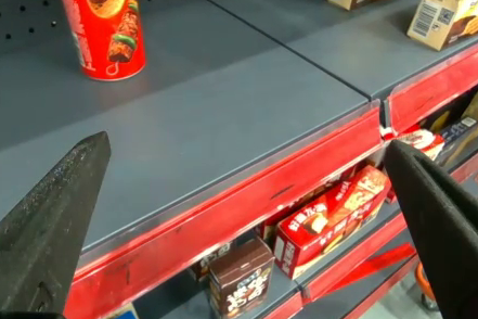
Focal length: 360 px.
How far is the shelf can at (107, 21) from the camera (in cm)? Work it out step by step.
True size: about 6.0 cm
Edge pixels: (71, 26), (140, 17)
Size in the image = sqrt((140 - 71)^2 + (26 - 17)^2) = 70 px
Depth = focal length * true size / size in the image = 360 * 6.0 / 70 = 30.9 cm
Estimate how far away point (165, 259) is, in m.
0.249
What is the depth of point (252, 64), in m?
0.370
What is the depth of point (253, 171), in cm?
27.1
